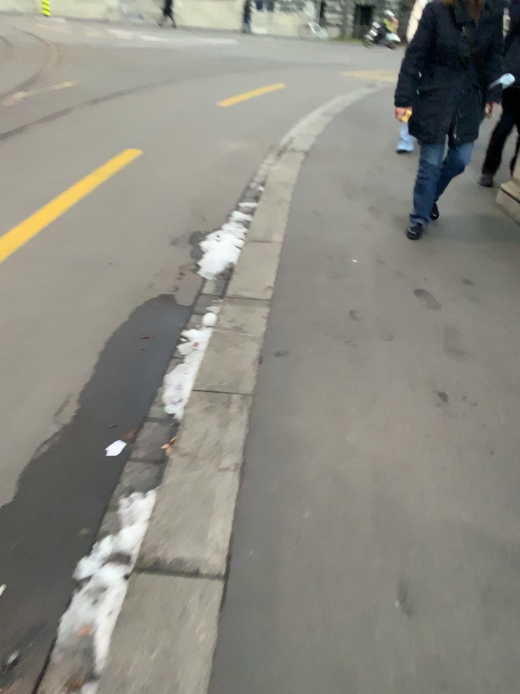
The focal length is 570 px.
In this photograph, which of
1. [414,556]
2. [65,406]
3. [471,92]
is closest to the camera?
[414,556]

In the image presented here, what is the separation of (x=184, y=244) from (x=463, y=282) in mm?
1723

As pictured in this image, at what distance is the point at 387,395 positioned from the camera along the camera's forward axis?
219cm

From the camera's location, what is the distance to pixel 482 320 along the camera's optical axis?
8.99 feet

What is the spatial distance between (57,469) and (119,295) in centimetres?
130

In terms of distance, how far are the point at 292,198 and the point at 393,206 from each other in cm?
74

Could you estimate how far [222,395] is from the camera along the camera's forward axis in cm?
215

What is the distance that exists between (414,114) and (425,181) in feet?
1.36

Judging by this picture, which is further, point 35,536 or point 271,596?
point 35,536

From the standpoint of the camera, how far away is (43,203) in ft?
13.8

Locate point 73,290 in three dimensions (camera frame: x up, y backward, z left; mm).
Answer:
(263, -3045, 990)

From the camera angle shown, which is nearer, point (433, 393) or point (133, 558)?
point (133, 558)

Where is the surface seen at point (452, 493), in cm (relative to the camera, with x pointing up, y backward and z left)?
(-47, -176, -60)

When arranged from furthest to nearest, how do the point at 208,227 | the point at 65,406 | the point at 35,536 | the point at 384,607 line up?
the point at 208,227
the point at 65,406
the point at 35,536
the point at 384,607

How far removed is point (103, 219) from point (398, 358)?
244 cm

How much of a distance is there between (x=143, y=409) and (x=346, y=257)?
165 centimetres

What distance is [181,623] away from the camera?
1.37 metres

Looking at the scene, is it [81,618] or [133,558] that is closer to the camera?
[81,618]

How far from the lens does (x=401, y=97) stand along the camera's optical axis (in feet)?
11.0

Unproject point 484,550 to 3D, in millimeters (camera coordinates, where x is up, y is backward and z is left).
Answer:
(-585, -1588, -627)

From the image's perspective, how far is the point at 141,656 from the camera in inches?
50.8

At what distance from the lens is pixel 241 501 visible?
1.71m

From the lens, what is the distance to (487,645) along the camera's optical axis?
1351mm
